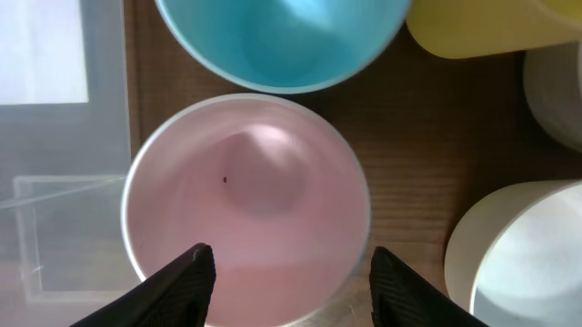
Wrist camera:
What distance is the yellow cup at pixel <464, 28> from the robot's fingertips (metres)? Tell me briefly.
About 0.112 m.
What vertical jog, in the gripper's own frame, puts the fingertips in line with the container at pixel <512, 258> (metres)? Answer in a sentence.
Go 0.057 m down.
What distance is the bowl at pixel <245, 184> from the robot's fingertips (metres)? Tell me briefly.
About 0.081 m.
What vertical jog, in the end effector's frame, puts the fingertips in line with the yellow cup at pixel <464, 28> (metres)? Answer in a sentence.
Shift 0.071 m up.
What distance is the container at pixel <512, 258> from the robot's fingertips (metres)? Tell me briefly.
About 0.164 m.
